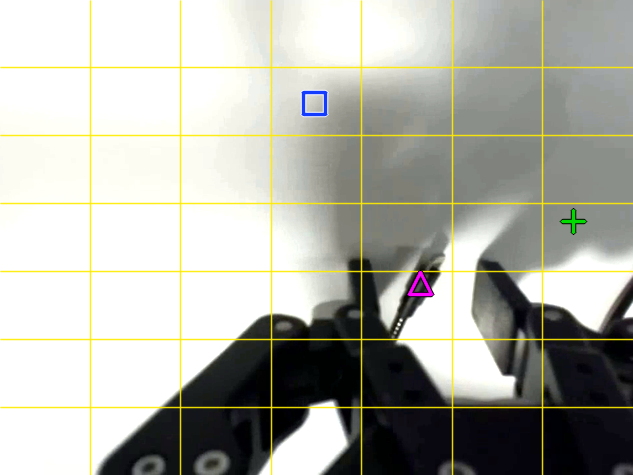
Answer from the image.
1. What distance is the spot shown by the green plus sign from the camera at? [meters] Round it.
0.16
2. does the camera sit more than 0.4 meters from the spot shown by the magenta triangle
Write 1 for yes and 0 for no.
0
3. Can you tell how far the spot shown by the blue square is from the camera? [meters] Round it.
0.15
